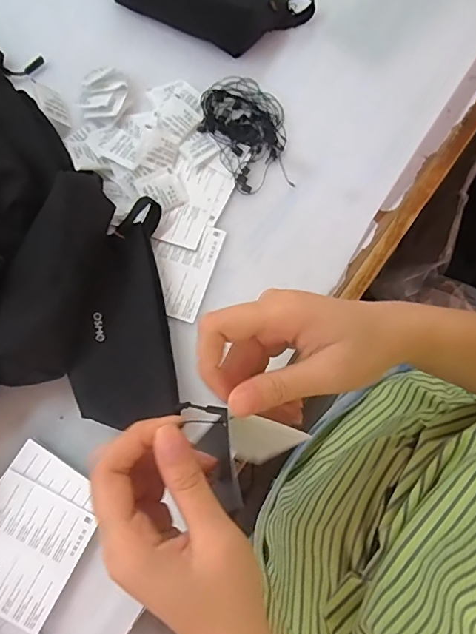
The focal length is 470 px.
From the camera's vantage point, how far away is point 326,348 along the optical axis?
0.808 feet

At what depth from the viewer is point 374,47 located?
543mm

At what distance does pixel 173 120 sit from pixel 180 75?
7.9 cm

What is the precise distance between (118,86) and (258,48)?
0.159 meters

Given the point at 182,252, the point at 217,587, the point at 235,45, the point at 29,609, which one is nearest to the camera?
the point at 217,587

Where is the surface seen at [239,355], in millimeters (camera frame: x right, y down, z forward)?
(1, 21, 252)

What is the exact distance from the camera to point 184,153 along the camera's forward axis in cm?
49.1

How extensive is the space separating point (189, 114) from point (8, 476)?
1.277ft

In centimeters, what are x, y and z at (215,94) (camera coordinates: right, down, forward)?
(-2.4, -23.2, 51.0)

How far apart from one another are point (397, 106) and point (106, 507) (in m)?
0.508

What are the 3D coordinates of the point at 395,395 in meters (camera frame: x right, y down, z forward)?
(0.147, 0.074, 0.438)

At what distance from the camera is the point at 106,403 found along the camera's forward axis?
1.291 feet

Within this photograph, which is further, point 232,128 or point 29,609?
point 232,128

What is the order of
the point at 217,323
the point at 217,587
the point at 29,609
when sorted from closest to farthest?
1. the point at 217,587
2. the point at 217,323
3. the point at 29,609

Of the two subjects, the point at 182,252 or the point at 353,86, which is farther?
the point at 353,86

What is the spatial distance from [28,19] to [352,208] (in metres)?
0.428

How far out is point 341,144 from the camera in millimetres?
506

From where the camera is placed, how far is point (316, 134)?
0.508 metres

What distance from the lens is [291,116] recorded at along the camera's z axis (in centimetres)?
50.9

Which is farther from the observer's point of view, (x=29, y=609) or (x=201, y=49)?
(x=201, y=49)

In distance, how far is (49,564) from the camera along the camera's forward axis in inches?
14.58

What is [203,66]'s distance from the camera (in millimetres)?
535

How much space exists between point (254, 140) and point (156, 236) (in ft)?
0.472
